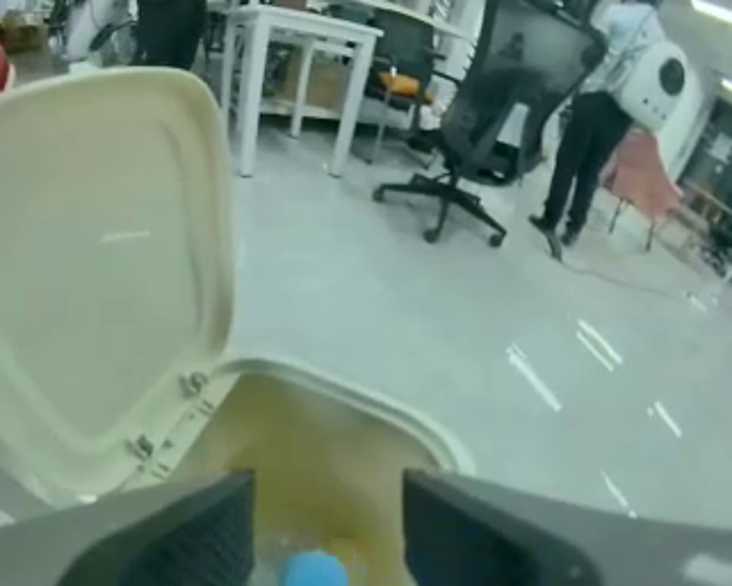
- The bin at (436, 448) or the point at (600, 464): which one is nearer the camera? Format: JSON
- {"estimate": "bin at (436, 448)"}
- How far back from the lens is the point at (507, 245) in metres? A rough figure will do. Format: JSON
- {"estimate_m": 1.7}
- dist the point at (507, 245) to the bin at (436, 448) in metres? A rough figure will do. Format: JSON
- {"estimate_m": 1.6}
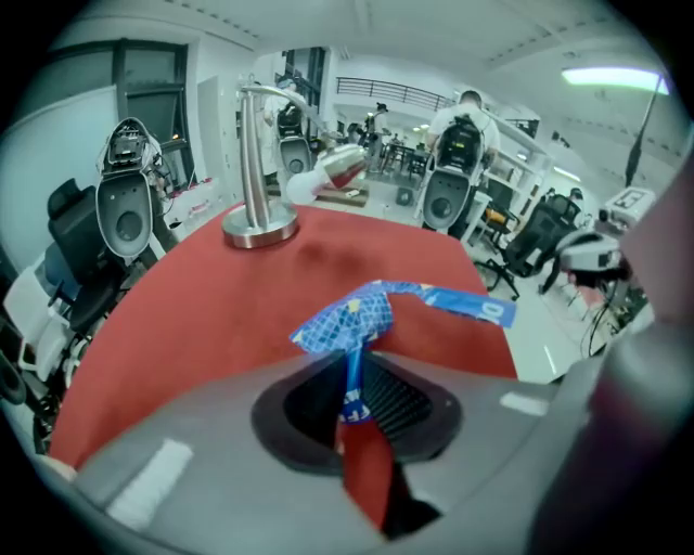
- The point at (409, 307) or the point at (222, 247): which one is nearer the camera? Format: JSON
- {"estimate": "point at (409, 307)"}
- How far back from the lens is the point at (278, 242) in metres? A rough figure will do. Format: JSON
- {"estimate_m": 0.3}
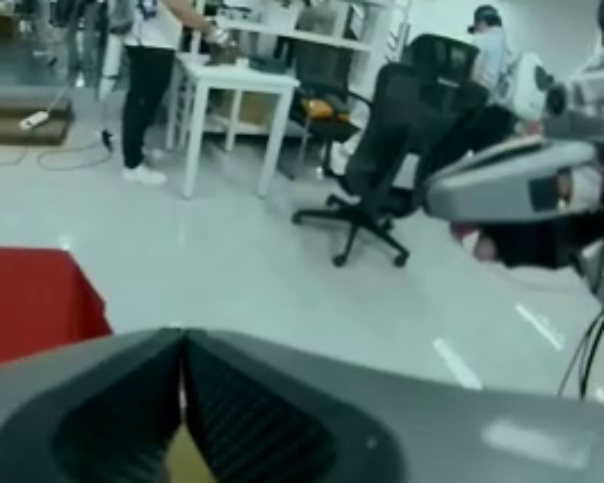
- The point at (415, 281) or the point at (121, 324): which one is nearer the camera? Format: JSON
- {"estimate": "point at (121, 324)"}
- How far back from the lens is the point at (475, 315) in metres? A rough figure will do. Format: JSON
- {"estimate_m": 1.9}
